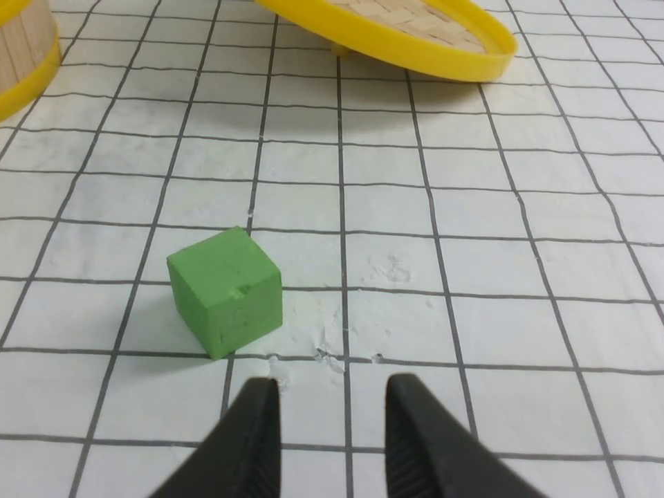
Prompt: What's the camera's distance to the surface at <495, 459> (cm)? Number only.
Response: 8.5

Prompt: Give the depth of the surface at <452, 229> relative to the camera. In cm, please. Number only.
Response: 32.7

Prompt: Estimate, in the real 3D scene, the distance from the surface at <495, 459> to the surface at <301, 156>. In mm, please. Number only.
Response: 301

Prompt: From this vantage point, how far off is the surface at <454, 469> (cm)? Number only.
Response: 8.2

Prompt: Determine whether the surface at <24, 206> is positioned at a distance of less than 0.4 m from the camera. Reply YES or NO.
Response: YES

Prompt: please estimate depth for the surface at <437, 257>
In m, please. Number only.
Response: 0.312

